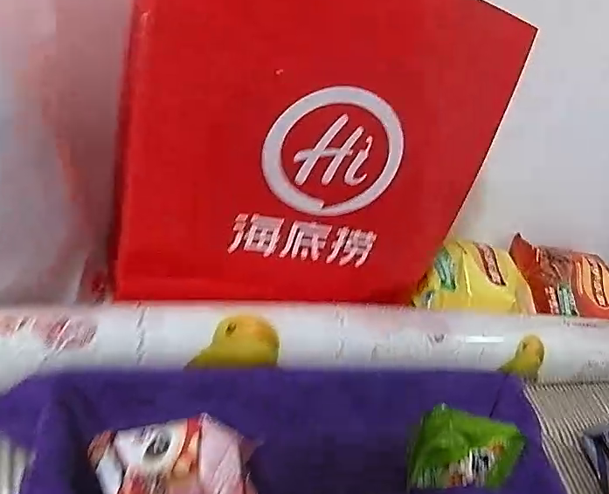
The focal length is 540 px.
the point at column 421, row 53 range from camera (inches):
11.2
the point at column 422, row 174 z distance from camera (inches):
13.3
the point at column 548, row 173/the point at column 327, row 457 farther from lens:
point at column 548, row 173
the point at column 75, row 92 camera depth (inches):
13.5
the point at column 584, row 397 to the point at column 548, row 173 straight line (inches):
9.3
the point at column 421, row 53 ↔ the point at column 327, row 457 distance (inches):
9.7
the point at column 297, row 483 observed depth (inches):
11.5
